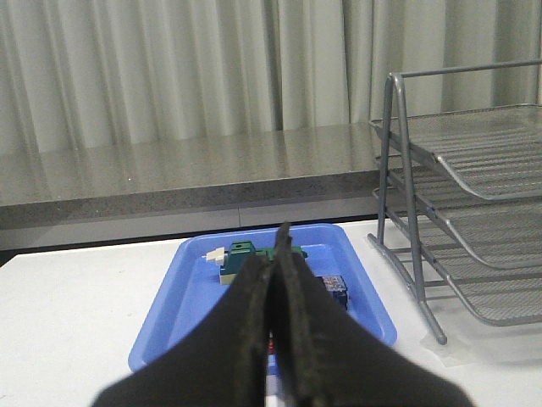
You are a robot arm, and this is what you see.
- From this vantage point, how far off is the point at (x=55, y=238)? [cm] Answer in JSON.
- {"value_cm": 77.3}
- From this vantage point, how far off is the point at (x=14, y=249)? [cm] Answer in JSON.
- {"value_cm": 77.7}
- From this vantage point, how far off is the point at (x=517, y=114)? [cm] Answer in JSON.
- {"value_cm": 69.0}
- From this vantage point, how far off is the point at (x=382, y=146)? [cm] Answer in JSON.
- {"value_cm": 56.8}
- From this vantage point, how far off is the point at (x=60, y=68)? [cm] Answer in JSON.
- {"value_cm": 126.0}
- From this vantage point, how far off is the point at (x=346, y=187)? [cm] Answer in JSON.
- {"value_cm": 75.7}
